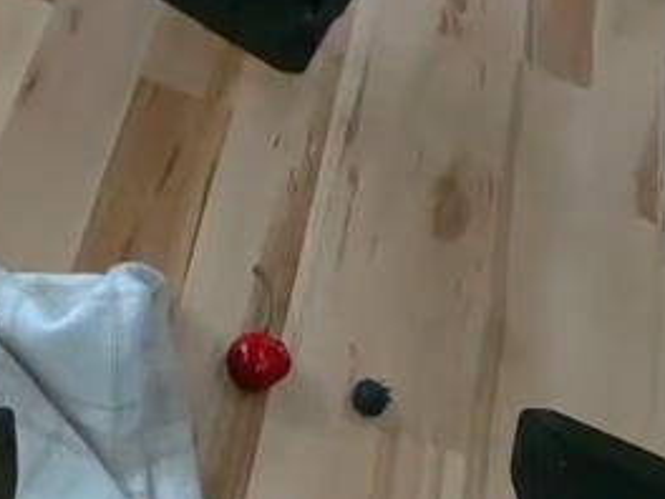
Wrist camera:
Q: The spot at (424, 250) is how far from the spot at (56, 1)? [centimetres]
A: Approx. 19.3 cm
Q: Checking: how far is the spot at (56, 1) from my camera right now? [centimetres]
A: Approx. 34.5 cm
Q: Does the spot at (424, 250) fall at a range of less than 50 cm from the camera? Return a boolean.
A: True
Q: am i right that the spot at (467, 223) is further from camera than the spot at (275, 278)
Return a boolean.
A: True
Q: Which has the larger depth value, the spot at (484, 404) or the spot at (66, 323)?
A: The spot at (484, 404)
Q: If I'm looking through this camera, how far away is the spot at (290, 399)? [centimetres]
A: Approx. 31.9 cm
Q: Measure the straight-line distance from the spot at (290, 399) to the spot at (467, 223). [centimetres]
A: Approx. 12.4 cm
